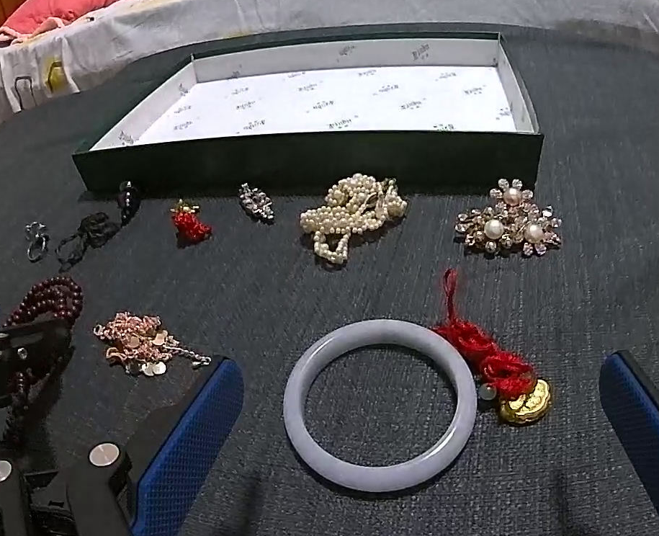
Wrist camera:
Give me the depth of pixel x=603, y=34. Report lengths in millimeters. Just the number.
477
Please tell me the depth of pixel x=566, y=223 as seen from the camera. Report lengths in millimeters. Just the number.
207
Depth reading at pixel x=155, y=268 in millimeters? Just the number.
235
